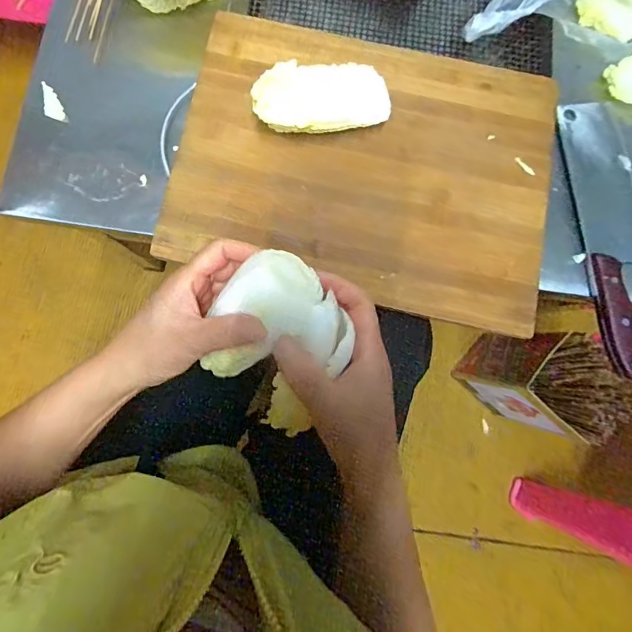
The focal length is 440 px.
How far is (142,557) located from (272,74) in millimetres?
380

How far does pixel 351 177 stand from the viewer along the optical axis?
43.5 centimetres

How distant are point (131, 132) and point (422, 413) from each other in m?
0.777

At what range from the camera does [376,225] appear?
1.432 feet

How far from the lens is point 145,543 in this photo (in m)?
0.255

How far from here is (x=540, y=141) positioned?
18.18 inches

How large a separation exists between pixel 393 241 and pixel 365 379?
0.178 metres

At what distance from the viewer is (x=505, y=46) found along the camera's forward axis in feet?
1.679

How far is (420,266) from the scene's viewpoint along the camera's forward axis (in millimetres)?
443

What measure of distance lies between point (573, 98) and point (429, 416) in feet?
2.124

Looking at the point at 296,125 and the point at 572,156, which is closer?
the point at 296,125

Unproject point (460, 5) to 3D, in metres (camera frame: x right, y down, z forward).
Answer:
(0.179, -0.387, 0.513)

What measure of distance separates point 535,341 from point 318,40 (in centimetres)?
57.3

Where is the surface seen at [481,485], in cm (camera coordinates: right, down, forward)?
(30.8, 31.0, 95.0)

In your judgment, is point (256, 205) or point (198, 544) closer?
point (198, 544)

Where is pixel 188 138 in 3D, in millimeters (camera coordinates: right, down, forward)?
(-130, -182, 416)

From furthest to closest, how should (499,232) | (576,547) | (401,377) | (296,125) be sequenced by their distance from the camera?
(576,547) > (401,377) > (499,232) > (296,125)

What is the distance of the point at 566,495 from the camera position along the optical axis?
0.893 metres

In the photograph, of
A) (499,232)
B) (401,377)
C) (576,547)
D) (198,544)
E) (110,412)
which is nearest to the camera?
(198,544)

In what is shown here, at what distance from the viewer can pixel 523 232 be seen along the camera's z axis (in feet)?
1.496

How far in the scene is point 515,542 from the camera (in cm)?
95.4

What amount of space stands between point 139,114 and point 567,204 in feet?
1.543

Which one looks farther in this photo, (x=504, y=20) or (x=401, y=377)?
(x=401, y=377)
